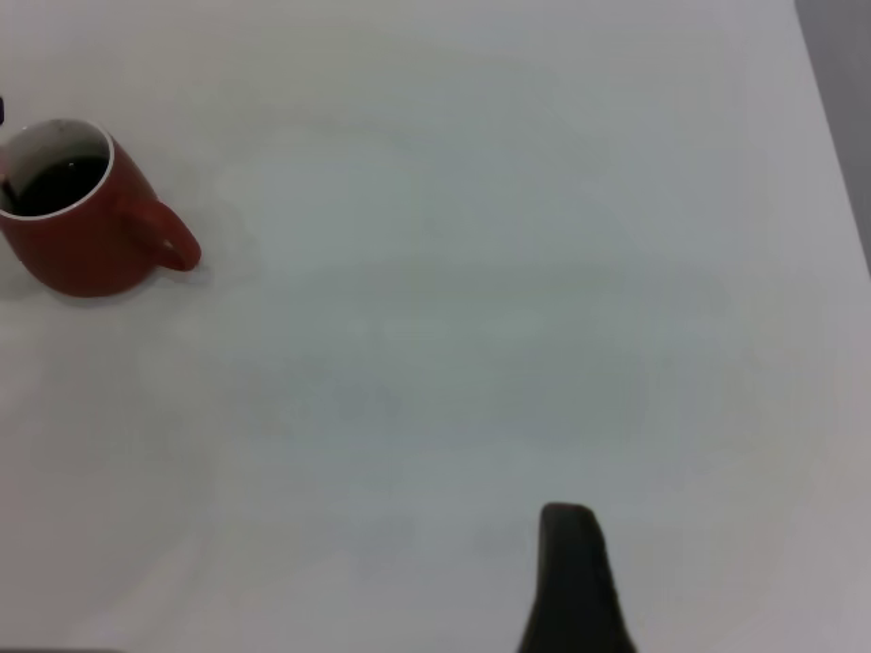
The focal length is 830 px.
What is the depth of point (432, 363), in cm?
53.8
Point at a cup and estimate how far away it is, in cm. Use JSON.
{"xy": [70, 252], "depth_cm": 52.2}
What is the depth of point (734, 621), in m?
0.46
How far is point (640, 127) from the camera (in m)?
0.63
